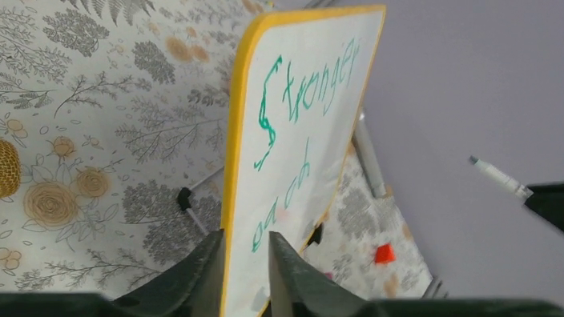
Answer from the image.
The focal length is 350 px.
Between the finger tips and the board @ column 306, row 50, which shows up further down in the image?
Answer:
The finger tips.
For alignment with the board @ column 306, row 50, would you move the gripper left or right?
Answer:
Right.
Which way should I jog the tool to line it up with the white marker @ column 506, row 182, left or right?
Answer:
Right.
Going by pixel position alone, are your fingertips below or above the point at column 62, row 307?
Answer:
Above.
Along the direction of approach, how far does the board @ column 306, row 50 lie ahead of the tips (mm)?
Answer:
122 mm.
